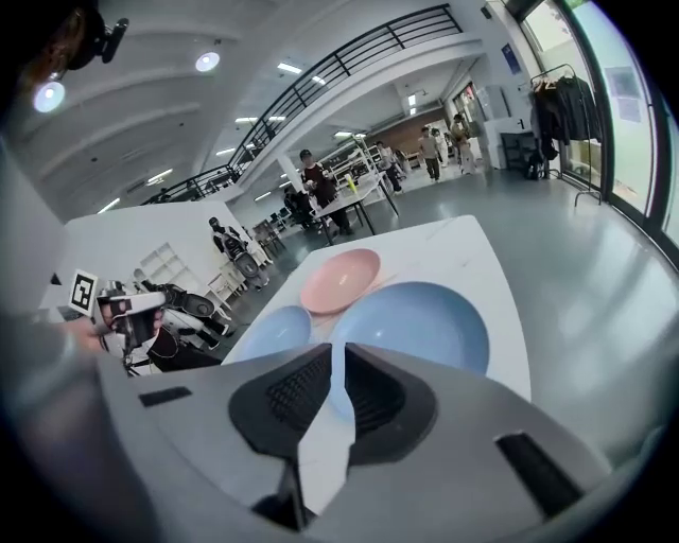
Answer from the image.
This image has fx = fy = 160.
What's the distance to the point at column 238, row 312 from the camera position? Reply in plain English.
Looks like 2.75 metres.
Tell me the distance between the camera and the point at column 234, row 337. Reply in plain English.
Roughly 2.13 metres.
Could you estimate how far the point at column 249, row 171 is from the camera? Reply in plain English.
Around 4.47 metres.
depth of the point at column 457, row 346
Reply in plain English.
Roughly 0.19 metres from the viewpoint.
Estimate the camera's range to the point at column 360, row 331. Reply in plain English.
It's roughly 0.31 metres from the lens.
